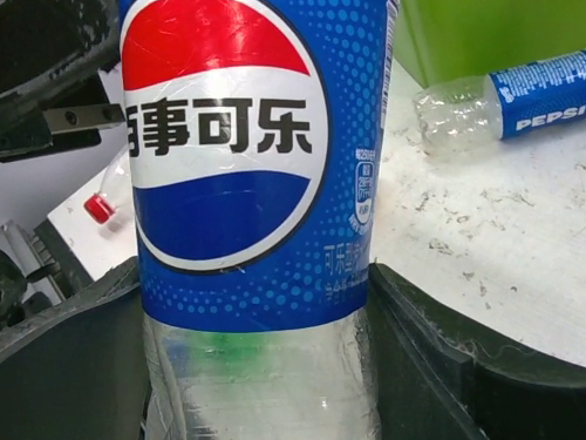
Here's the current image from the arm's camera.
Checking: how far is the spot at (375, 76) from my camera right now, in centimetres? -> 10.8 cm
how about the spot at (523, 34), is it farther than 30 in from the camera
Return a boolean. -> false
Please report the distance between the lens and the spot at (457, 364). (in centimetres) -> 7.9 cm
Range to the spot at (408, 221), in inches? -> 17.3 in
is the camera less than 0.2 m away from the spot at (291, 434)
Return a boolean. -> true
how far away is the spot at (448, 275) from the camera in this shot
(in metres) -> 0.392 m
